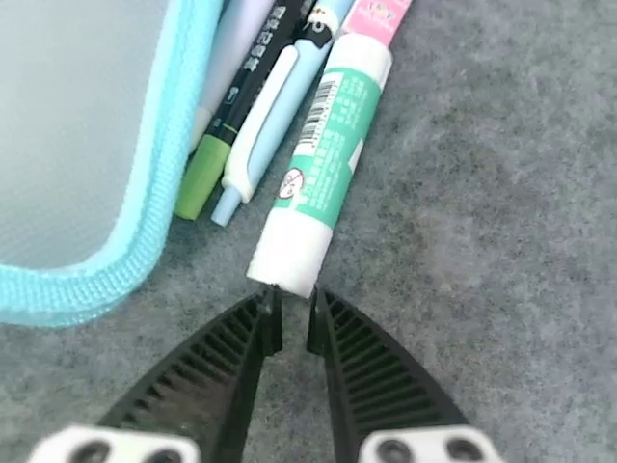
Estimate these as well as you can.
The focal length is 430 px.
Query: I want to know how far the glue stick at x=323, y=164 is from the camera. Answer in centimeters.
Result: 13.1 centimeters
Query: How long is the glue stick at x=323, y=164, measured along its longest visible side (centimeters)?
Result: 8.3 centimeters
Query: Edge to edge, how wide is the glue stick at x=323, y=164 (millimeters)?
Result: 20 millimeters
